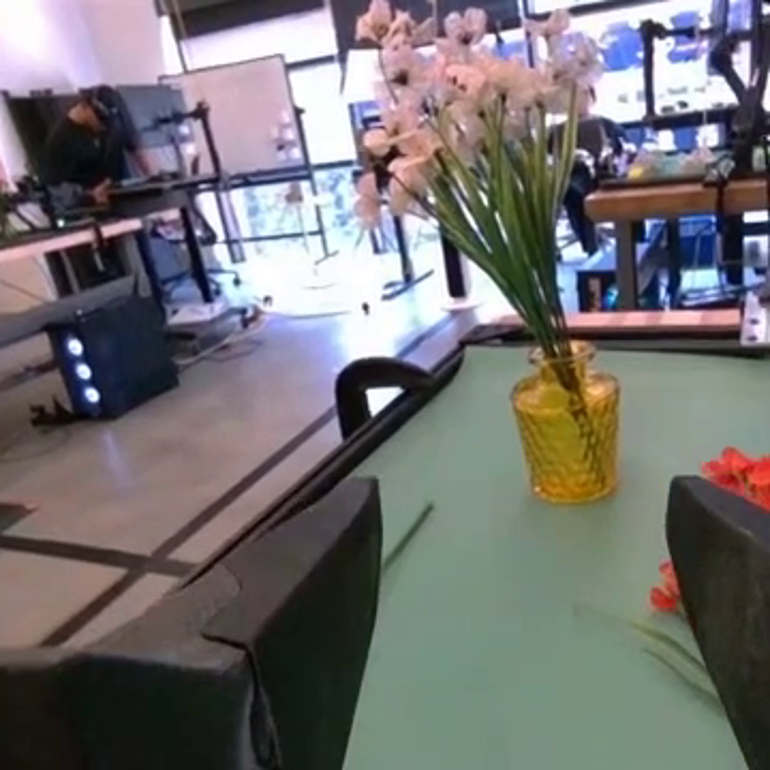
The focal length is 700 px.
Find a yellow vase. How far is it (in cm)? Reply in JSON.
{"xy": [565, 398], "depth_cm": 45.6}
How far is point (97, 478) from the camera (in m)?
2.63
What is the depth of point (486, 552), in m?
0.43
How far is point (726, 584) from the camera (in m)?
0.09
